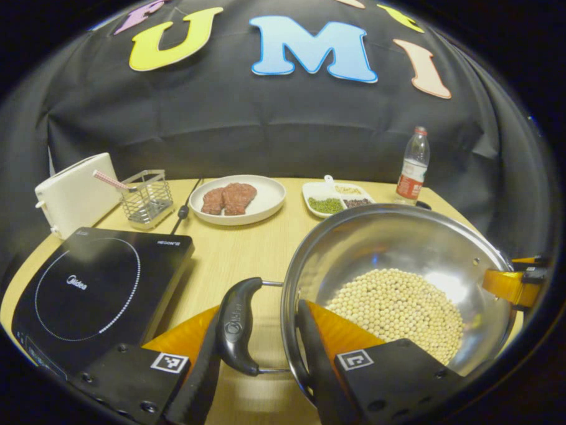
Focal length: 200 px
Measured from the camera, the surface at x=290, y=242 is 33.9 cm away.
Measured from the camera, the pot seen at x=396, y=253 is 22.7 cm away.
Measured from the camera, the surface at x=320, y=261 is 18.7 cm away.
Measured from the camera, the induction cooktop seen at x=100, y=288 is 14.5 cm away.
